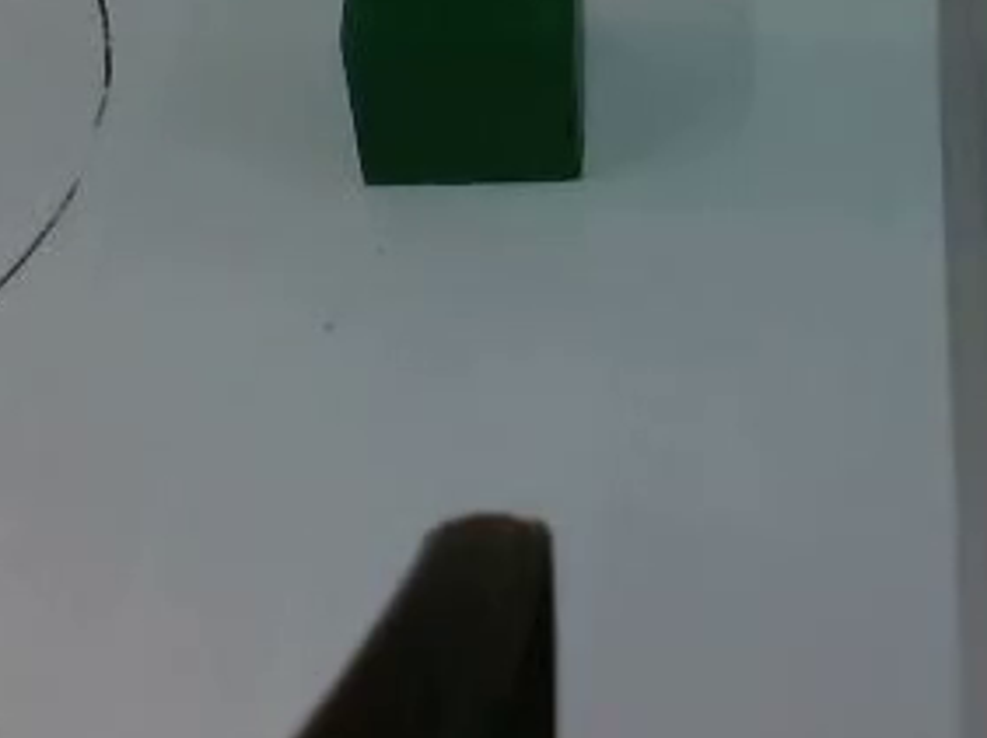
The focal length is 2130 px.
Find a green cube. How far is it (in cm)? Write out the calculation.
Location: (463, 29)
Endpoints: (344, 31), (578, 26)
Size in the image = sqrt((578 - 344)^2 + (31 - 26)^2) = 234 px
Real size: about 4.8 cm
Distance = focal length * real size / size in the image = 2130 * 4.8 / 234 = 43.7 cm
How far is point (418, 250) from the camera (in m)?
0.460
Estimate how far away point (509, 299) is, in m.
0.450
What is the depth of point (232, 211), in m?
0.469
